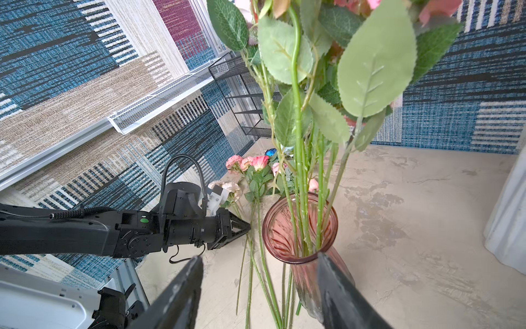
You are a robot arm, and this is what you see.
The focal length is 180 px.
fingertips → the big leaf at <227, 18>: 19.1 centimeters
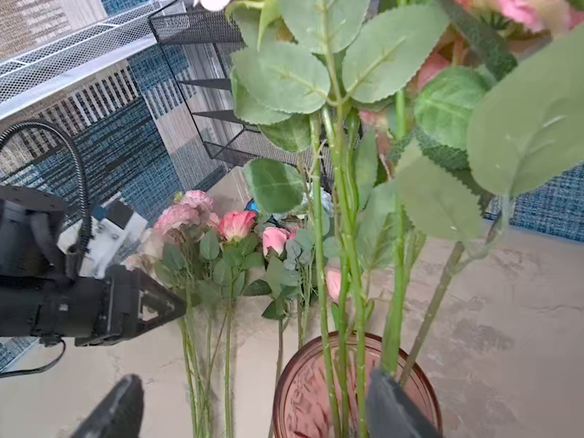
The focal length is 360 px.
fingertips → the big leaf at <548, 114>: 13.7 centimeters
